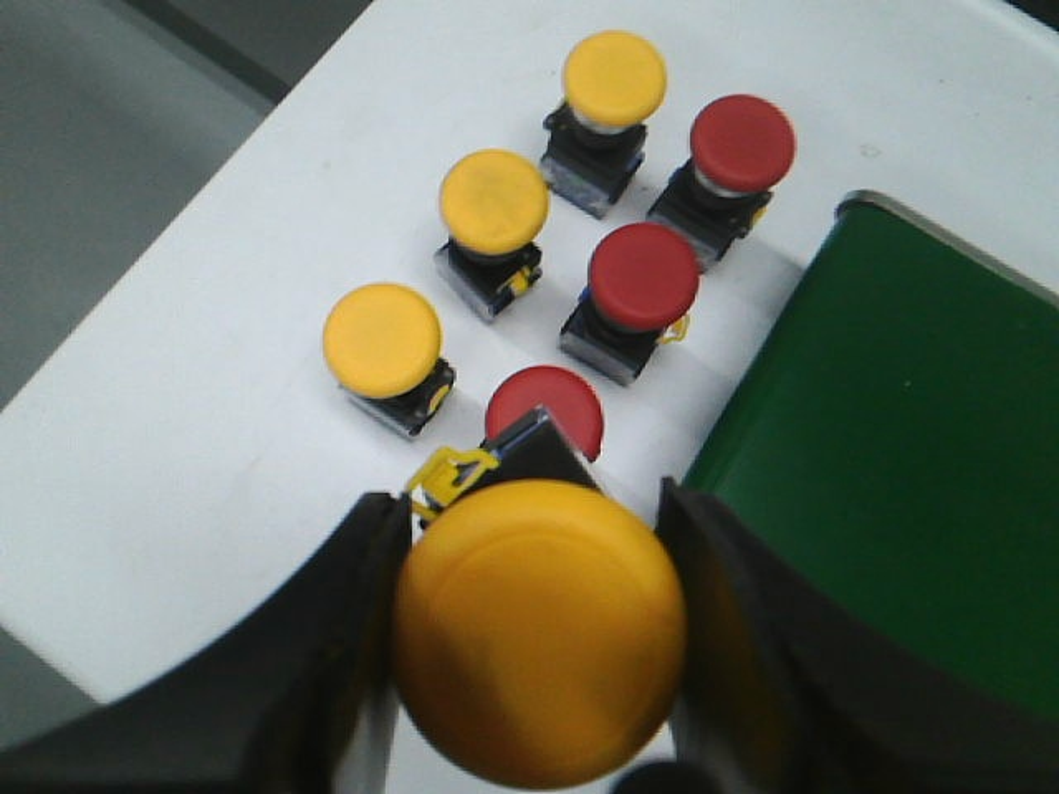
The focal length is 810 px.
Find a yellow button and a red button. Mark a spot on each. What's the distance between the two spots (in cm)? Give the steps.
Yellow button: pixel (493, 191), depth ≈ 27.8 cm
Red button: pixel (740, 133), depth ≈ 29.0 cm
Difference across the image ≈ 9.0 cm
Depth difference = 29.0 - 27.8 = 1.2 cm
Straight-line distance = √(difference across the image² + depth difference²) = √(9.0² + 1.2²) = 9.1 cm
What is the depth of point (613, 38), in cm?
29.7
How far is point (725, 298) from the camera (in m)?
0.353
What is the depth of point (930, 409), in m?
0.273
